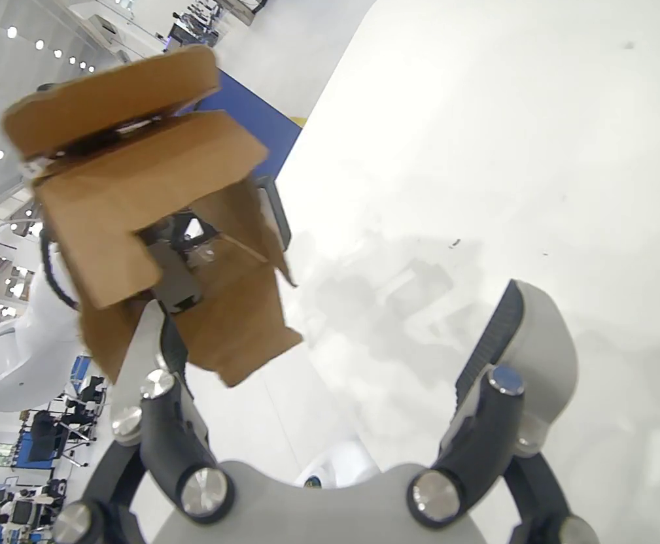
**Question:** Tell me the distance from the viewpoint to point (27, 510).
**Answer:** 3.298 m

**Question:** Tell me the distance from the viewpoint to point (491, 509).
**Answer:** 0.206 m

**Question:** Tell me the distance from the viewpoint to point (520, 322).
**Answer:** 0.082 m

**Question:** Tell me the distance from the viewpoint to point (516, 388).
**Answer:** 0.070 m

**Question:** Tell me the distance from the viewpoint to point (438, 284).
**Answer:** 0.297 m

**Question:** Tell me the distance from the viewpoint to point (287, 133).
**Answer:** 1.387 m

